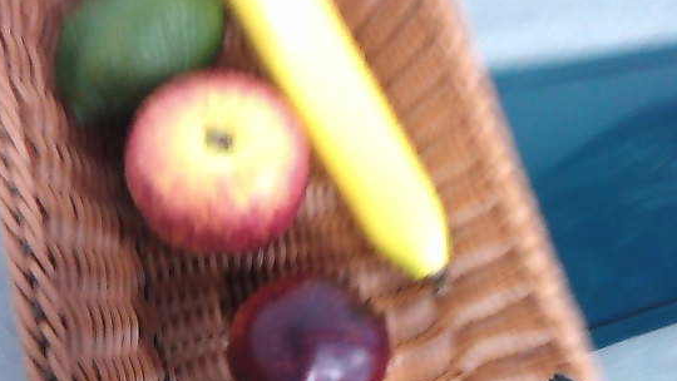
Of the right or left border of the picture, which does the red apple-like fruit at pixel [216, 144] sit nearer to?
=> Left.
If every pixel's x were replaced by width minus x, which side would the red apple-like fruit at pixel [216, 144] land on, right or left?
=> Right.
